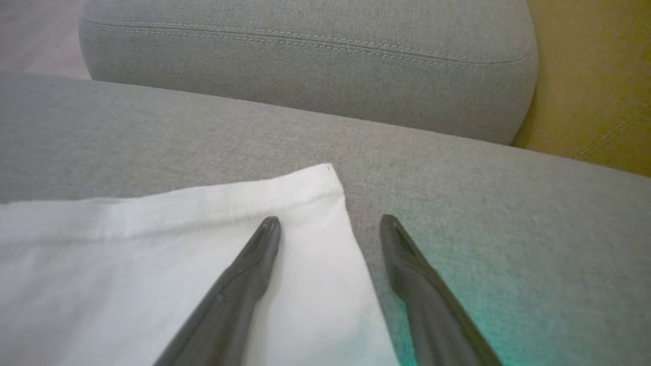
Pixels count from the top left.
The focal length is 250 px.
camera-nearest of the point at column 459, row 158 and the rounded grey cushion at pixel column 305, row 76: The point at column 459, row 158
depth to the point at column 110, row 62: 11.3 in
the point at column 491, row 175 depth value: 5.1 in
